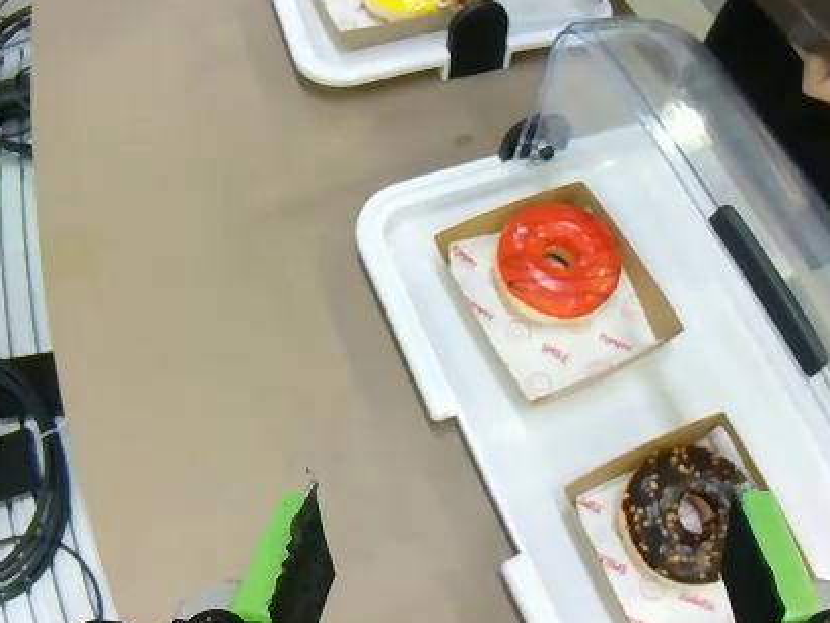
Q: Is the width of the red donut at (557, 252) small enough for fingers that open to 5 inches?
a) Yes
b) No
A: a) Yes
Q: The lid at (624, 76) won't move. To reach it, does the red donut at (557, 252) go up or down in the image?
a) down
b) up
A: b) up
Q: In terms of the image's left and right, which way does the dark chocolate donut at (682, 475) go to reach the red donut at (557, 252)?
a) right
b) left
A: b) left
